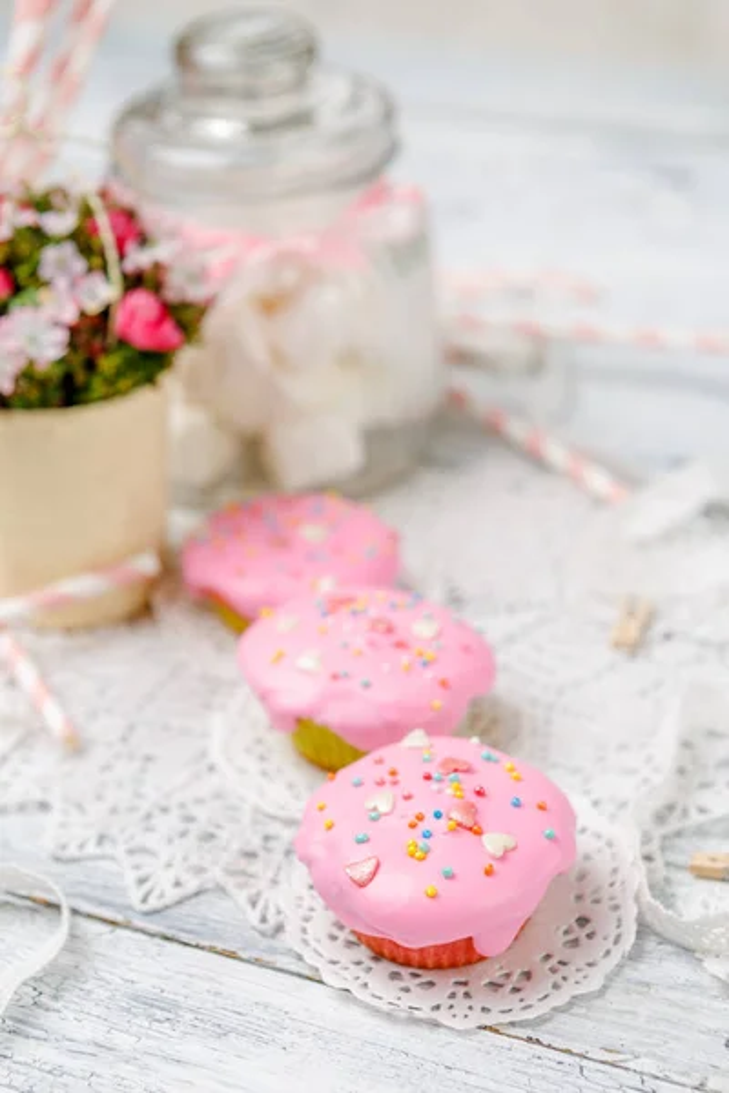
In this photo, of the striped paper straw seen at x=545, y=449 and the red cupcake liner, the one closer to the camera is the red cupcake liner.
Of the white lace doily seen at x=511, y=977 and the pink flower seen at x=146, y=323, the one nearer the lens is the white lace doily.
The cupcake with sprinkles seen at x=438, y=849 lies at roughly 624 millimeters from the camera.
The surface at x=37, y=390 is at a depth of 748 millimeters.
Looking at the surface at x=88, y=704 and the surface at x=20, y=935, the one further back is the surface at x=88, y=704.
